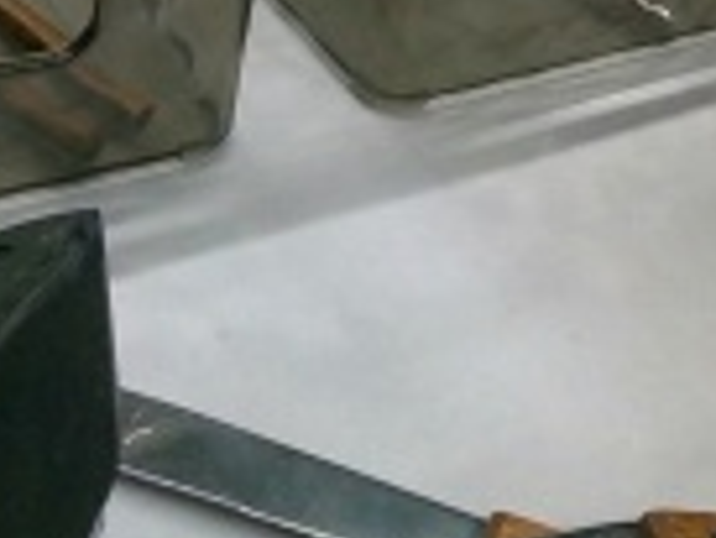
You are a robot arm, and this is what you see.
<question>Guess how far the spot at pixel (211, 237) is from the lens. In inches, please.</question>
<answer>The estimated depth of the spot at pixel (211, 237) from the camera is 9 inches.</answer>
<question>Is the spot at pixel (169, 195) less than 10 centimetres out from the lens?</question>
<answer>nope</answer>
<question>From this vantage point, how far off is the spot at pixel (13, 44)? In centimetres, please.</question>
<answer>From the lens, the spot at pixel (13, 44) is about 25 centimetres away.</answer>
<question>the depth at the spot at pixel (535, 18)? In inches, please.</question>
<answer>The camera sees the spot at pixel (535, 18) at a depth of 10 inches.</answer>
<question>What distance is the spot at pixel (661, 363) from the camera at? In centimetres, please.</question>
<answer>The camera sees the spot at pixel (661, 363) at a depth of 22 centimetres.</answer>
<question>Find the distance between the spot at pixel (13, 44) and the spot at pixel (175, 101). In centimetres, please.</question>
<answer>The vector from the spot at pixel (13, 44) to the spot at pixel (175, 101) has a length of 5 centimetres.</answer>
